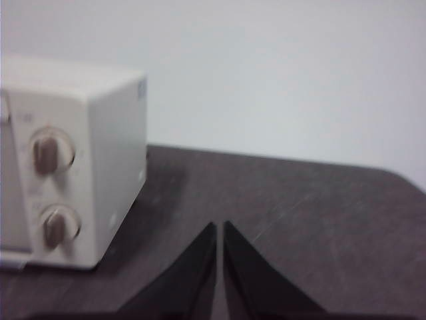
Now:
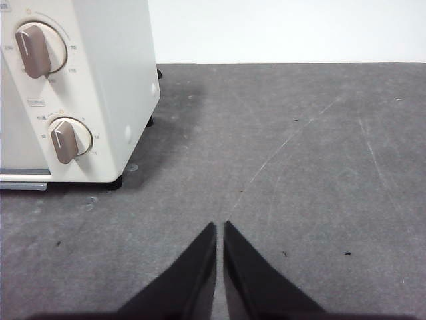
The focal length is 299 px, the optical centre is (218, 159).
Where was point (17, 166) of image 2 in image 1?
[0, 243]
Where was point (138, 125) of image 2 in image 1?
[122, 210]
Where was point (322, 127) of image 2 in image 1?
[291, 223]
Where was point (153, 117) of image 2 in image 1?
[136, 200]
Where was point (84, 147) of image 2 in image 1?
[71, 234]
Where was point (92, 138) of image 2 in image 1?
[80, 226]
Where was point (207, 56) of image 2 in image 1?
[192, 142]
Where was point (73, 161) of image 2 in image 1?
[57, 245]
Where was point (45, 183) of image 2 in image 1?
[24, 263]
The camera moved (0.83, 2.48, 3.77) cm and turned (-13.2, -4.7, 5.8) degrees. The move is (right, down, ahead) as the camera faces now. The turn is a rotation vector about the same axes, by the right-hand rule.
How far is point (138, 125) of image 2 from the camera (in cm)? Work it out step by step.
In image 1: (122, 210)
Lens distortion: small
Without the rotation = (122, 210) rotated by (13.2, 4.7, -5.8) degrees = (152, 148)
Shift in y = 148 - 125 = 23 px
Pixels from centre = 148 - 159 = -11 px
Depth = (focal length × move down - pixels from centre × move ahead) / shift = (299 × 2.48 - (-11) × 3.77) / 23 = (741.52 - (-41.47)) / 23 = 782.99 / 23 = 34.0 cm
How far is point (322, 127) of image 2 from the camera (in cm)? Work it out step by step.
In image 1: (291, 223)
Lens distortion: small
Without the rotation = (291, 223) rotated by (13.2, 4.7, -5.8) degrees = (319, 145)
Shift in y = 145 - 127 = 18 px
Pixels from centre = 145 - 159 = -14 px
Depth = (focal length × move down - pixels from centre × move ahead) / shift = (299 × 2.48 - (-14) × 3.77) / 18 = (741.52 - (-52.78)) / 18 = 794.3 / 18 = 44.1 cm
